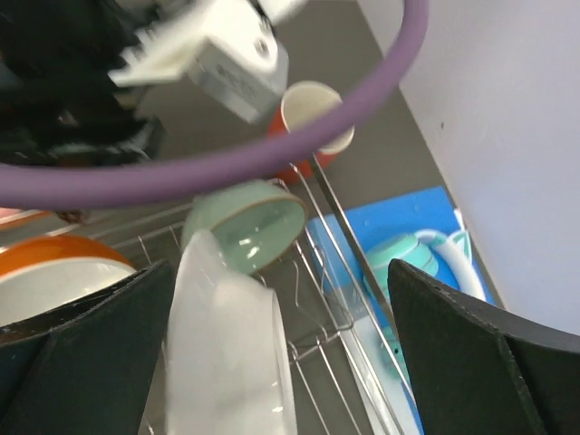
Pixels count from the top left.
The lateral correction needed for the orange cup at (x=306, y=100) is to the right.
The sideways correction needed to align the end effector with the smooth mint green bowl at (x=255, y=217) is 28mm to the left.
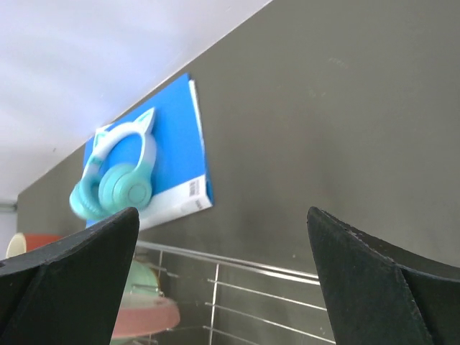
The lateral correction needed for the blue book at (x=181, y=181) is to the left.
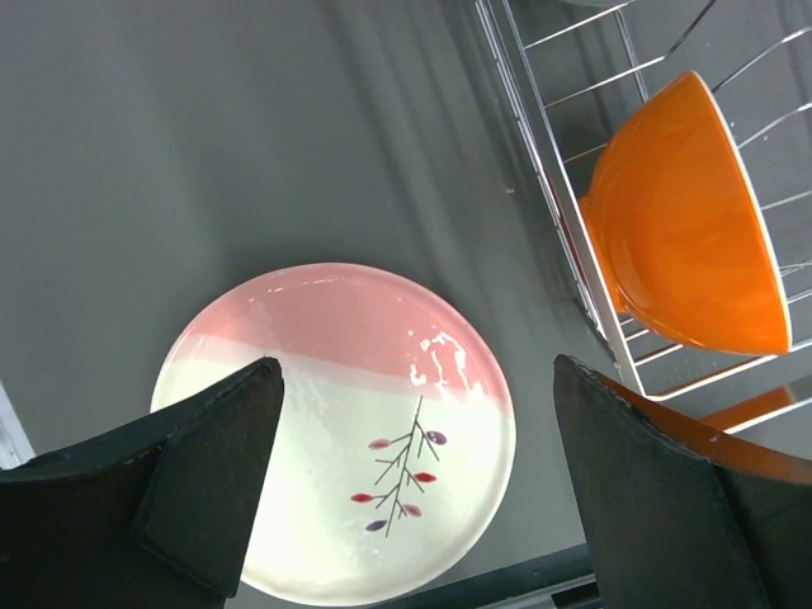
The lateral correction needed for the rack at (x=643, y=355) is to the right.
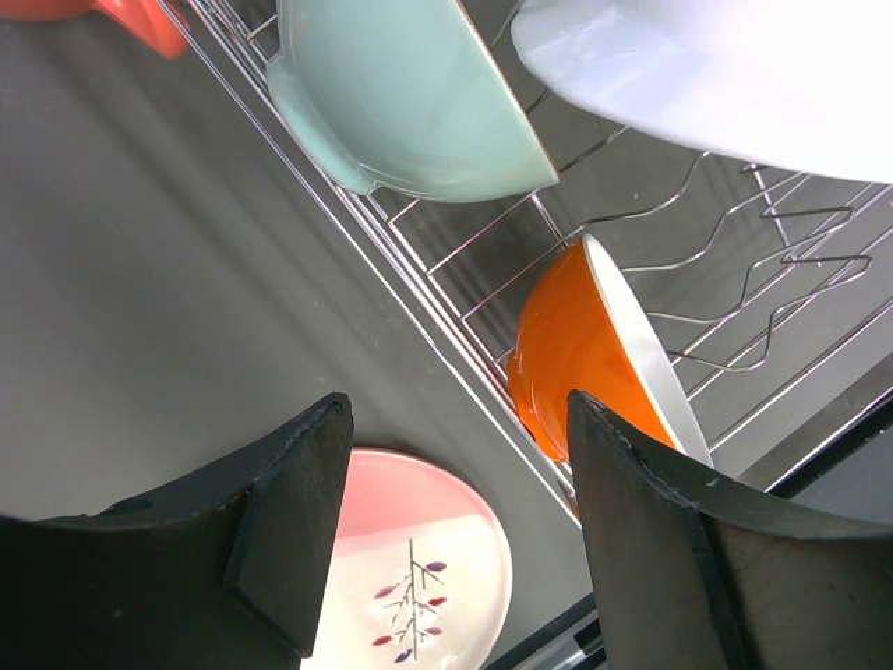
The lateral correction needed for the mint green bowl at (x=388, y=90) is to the left.
